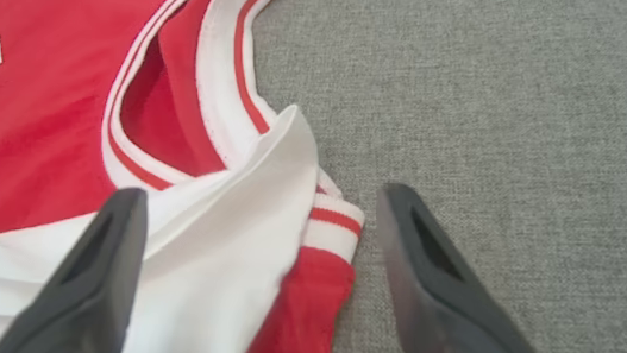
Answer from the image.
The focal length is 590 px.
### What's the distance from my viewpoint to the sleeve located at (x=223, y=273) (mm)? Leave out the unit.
140

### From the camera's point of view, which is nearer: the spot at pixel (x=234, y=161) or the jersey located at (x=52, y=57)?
spot at pixel (x=234, y=161)

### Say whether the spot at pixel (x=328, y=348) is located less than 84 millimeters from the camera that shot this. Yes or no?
No.

